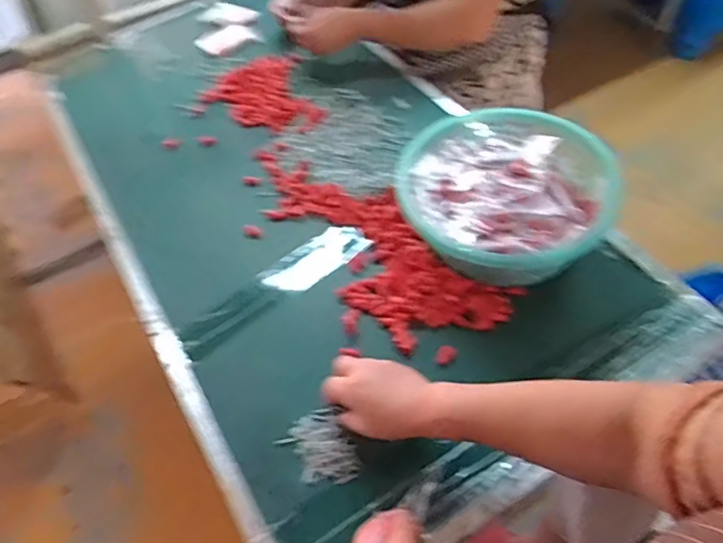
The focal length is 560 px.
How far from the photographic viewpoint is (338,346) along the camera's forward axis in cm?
70.2

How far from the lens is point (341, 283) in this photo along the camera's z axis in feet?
2.50

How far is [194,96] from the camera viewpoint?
3.402ft

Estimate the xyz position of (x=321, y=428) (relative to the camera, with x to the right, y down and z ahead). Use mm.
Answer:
(-46, 180, 645)

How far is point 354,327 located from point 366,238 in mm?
162

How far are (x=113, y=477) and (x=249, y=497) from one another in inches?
33.68

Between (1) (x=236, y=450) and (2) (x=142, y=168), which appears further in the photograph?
(2) (x=142, y=168)

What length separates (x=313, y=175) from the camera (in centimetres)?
88.6

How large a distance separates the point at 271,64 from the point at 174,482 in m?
0.97

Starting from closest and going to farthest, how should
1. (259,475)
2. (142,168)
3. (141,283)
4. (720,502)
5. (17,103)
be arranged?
1. (720,502)
2. (259,475)
3. (141,283)
4. (142,168)
5. (17,103)

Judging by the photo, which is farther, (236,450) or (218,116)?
(218,116)

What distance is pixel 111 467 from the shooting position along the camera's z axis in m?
1.31

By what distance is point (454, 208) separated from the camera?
708 mm

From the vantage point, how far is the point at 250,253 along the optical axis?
0.84m

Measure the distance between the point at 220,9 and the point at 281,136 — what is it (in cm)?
44.8

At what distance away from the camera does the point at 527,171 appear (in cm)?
73.6

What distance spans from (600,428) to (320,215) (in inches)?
19.99

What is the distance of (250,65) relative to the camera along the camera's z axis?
1101mm

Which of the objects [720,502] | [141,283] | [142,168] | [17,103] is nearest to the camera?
[720,502]

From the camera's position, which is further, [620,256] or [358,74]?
[358,74]

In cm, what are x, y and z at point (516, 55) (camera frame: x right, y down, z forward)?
(33.1, -46.1, 120.3)

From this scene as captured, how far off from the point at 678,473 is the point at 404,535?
0.813 feet

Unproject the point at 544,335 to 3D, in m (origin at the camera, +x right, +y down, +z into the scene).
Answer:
(0.230, 0.081, 0.708)
